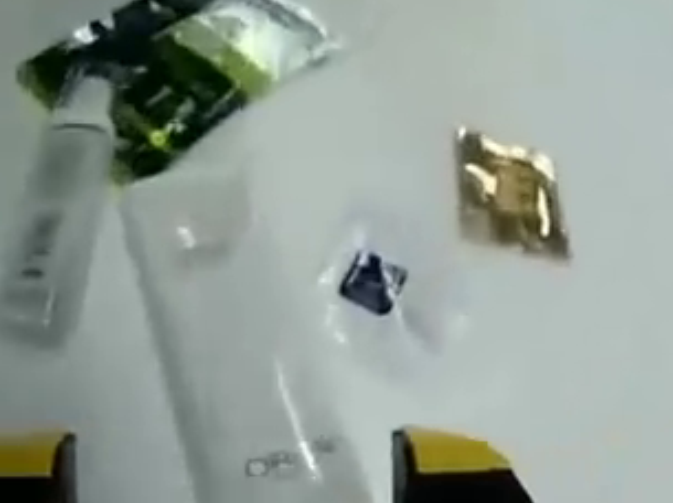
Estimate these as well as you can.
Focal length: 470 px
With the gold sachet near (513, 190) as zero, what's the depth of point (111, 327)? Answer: -7.2 cm.
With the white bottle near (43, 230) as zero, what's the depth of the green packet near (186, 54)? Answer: 8.3 cm.
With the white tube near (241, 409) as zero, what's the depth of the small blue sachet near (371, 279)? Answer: 3.4 cm.
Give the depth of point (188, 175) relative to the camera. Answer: 19.4 cm.
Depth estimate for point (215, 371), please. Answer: 16.1 cm.
